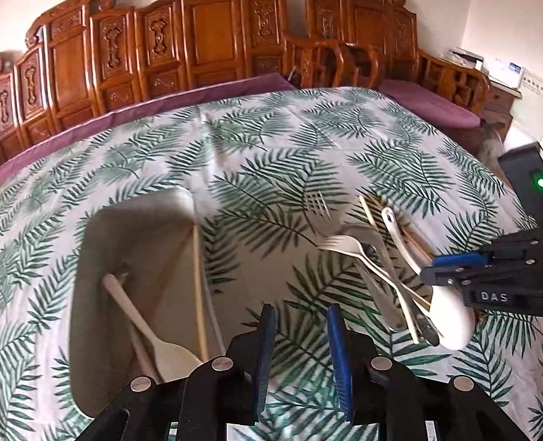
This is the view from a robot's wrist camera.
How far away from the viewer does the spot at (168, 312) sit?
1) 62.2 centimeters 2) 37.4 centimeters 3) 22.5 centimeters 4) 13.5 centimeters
3
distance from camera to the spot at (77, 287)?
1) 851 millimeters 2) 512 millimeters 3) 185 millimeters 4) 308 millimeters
3
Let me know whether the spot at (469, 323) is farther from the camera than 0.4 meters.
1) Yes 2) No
2
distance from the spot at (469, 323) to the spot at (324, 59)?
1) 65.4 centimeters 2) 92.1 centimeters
2
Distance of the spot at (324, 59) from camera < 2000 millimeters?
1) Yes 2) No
1
